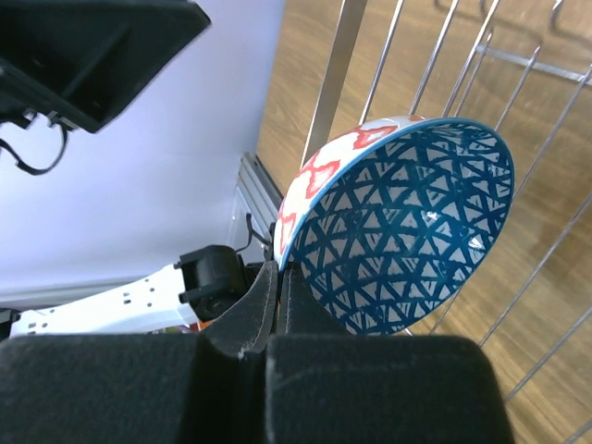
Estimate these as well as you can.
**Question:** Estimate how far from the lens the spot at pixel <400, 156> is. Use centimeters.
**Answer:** 17.2 cm.

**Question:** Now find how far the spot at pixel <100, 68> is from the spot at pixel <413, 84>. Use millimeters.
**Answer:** 230 mm.

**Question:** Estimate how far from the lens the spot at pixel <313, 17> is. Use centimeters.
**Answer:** 44.1 cm.

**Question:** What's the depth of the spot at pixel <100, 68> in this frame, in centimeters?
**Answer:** 18.0 cm.

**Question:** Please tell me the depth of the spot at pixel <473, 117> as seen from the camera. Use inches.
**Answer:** 9.8 in.

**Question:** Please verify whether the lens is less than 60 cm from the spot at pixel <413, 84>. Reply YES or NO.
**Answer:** YES.

